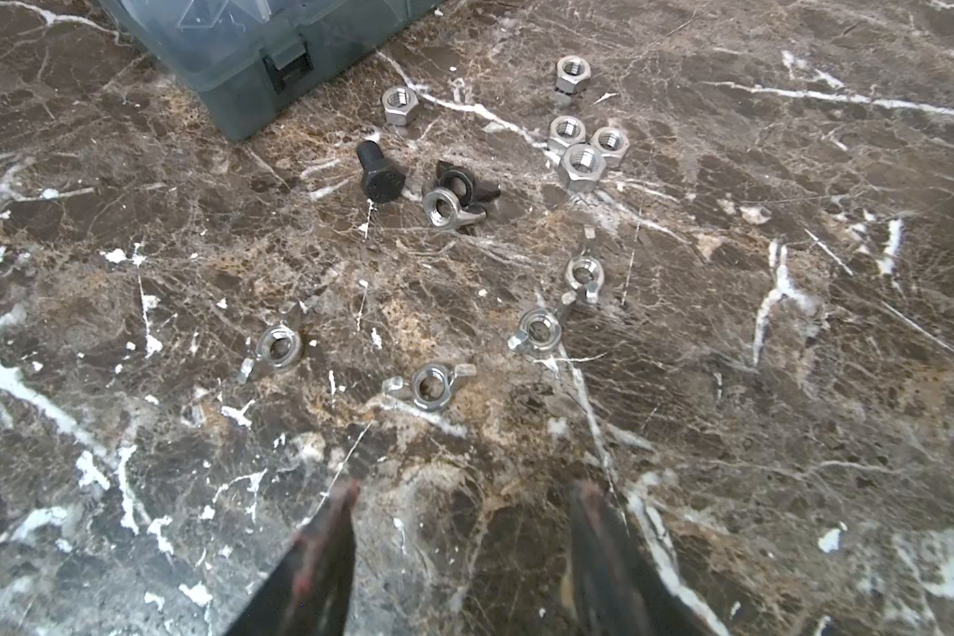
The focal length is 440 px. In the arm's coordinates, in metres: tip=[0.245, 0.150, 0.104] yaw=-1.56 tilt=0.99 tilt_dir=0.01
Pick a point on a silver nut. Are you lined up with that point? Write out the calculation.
Silver nut: pixel (403, 107)
Where the gripper would land if it went straight down: (462, 526)
Gap right in the picture ≈ -0.036 m
Gap up in the picture ≈ 0.207 m
Picture right, in the arm's axes = (cos(yaw), sin(yaw)) = (cos(-1.56), sin(-1.56)) = (0.011, -1.000)
Picture up, in the arm's axes = (-sin(yaw), cos(yaw)) = (1.000, 0.011)
Move = gap right × picture right + gap up × picture up = -0.036 × (0.011, -1.000) + 0.207 × (1.000, 0.011) = (0.207, 0.038) m
Target = tip + move = (0.245, 0.150) + (0.207, 0.038) = (0.452, 0.188) m
Distance to move = √(0.207² + 0.038²) = 0.210 m
Lined up (within 0.02 m)? 0.210 ≥ 0.02, so no
